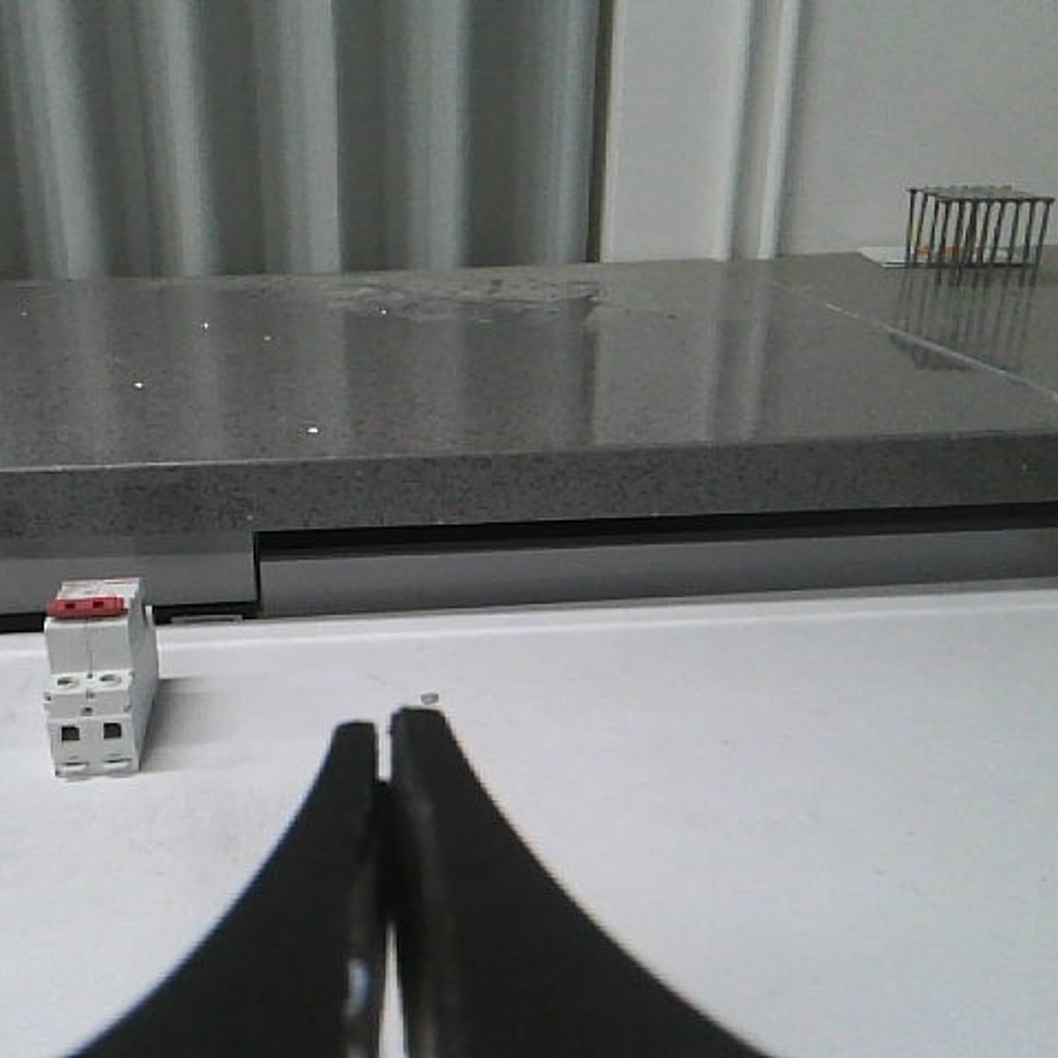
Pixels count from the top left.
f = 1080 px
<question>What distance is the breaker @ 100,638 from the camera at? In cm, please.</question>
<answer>~45.7 centimeters.</answer>
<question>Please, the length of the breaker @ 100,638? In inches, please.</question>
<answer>~3.2 inches.</answer>
